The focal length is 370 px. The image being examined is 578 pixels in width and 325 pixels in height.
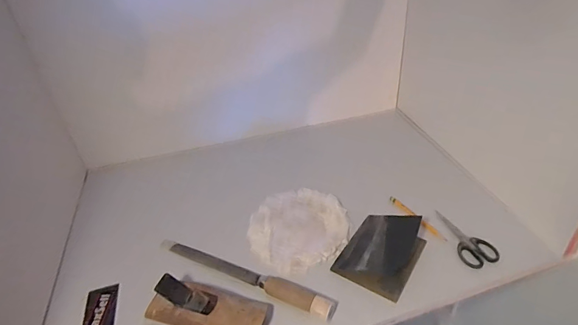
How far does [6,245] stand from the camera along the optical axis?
1.745ft

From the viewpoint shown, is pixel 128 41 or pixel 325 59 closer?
pixel 128 41

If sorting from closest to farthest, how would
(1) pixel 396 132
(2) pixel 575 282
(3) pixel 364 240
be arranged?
(3) pixel 364 240 → (2) pixel 575 282 → (1) pixel 396 132

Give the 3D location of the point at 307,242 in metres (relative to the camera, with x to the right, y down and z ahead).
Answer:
(0.034, 0.138, 0.645)

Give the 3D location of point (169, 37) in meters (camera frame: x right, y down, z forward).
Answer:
(-0.221, -0.235, 0.703)

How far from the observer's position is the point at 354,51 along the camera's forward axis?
0.918 meters

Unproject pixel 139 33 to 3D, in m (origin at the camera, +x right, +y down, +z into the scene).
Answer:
(-0.253, -0.222, 0.645)

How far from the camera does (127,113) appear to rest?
0.722 meters

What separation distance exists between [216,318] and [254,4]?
0.620 m

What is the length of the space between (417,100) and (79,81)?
2.511 feet

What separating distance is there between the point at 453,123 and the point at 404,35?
0.868ft

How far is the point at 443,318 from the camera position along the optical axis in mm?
1079

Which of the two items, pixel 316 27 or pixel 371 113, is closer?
pixel 316 27

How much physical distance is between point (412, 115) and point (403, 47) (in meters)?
0.185

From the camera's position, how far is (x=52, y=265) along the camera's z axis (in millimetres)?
632

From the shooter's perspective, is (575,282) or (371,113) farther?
(371,113)

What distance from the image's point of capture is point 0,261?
512 mm

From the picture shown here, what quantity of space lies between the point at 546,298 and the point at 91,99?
3.333 feet

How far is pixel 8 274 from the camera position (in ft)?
1.711

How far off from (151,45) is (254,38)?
23.6 centimetres

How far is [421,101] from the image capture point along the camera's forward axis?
3.163 feet

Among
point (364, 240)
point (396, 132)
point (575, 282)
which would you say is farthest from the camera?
point (396, 132)

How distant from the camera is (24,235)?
587 mm
